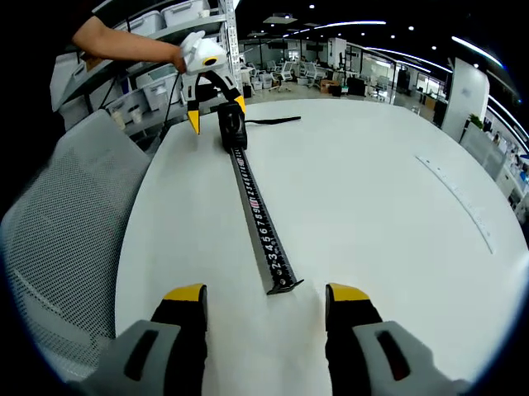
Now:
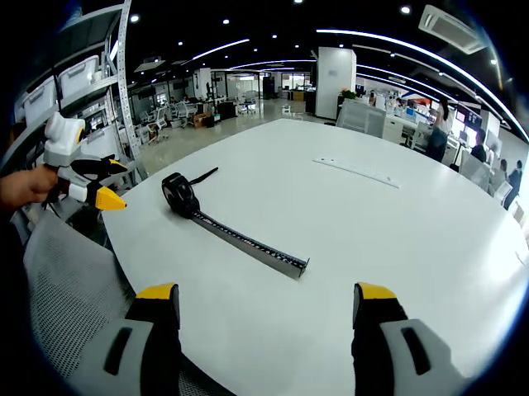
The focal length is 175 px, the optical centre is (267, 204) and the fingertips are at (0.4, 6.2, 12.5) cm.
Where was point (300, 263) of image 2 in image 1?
[286, 276]
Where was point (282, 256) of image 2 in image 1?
[275, 249]
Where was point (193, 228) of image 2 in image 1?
[225, 164]
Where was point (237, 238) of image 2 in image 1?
[248, 194]
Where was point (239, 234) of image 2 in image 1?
[256, 190]
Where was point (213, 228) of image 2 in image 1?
[238, 171]
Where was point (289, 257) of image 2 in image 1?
[282, 258]
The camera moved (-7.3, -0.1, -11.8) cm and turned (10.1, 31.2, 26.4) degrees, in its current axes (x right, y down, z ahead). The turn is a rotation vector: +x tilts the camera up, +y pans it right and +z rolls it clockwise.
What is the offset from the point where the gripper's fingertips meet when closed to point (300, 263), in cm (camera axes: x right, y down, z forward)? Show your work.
Same point in image 1: (286, 276)
Lens distortion: small
With the camera's turn undone = (286, 276) rotated by (-10.1, -31.2, -26.4) degrees = (231, 323)
Parallax in x = 231 - 300 = -69 px
Pixels from centre = 231 - 267 = -36 px
Depth = (focal length * move right - pixels from centre * move ahead) / parallax = (175 * (-7.3) - (-36) * (-11.8)) / (-69) = (-1277.5 - 424.8) / (-69) = -1702.3 / (-69) = 24.7 cm
Right of the camera ~ 4.8 cm
Down from the camera ~ 8.9 cm
Offset = (right, down, depth) - fingertips = (4.8, 8.9, 24.7) - (0.4, 6.2, 12.5) = (4.4, 2.7, 12.2) cm
Between the fingers? no
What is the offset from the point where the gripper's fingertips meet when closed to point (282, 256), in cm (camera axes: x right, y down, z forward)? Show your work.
Same point in image 1: (275, 249)
Lens distortion: small
With the camera's turn undone = (275, 249) rotated by (-10.1, -31.2, -26.4) degrees = (205, 304)
Parallax in x = 205 - 282 = -77 px
Pixels from centre = 205 - 267 = -62 px
Depth = (focal length * move right - pixels from centre * move ahead) / parallax = (175 * (-7.3) - (-62) * (-11.8)) / (-77) = (-1277.5 - 731.6) / (-77) = -2009.1 / (-77) = 26.1 cm
Right of the camera ~ 2.3 cm
Down from the camera ~ 8.1 cm
Offset = (right, down, depth) - fingertips = (2.3, 8.1, 26.1) - (0.4, 6.2, 12.5) = (1.9, 1.9, 13.6) cm
Between the fingers? no
